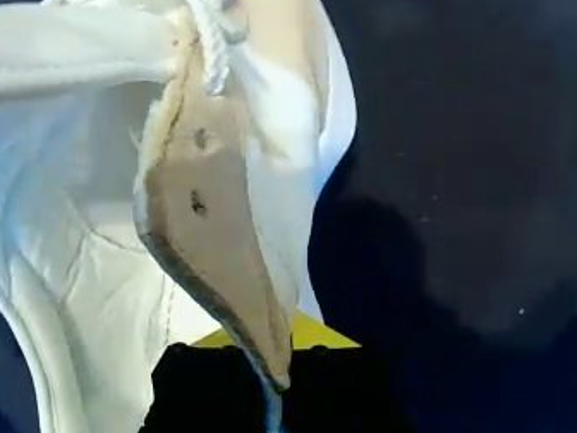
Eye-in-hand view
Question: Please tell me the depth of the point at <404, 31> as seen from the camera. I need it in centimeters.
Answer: approximately 21.7 cm

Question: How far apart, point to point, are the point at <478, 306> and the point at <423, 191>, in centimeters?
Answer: approximately 8.4 cm

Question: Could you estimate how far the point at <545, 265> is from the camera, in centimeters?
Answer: approximately 20.2 cm

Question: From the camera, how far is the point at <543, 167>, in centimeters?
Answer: approximately 20.4 cm

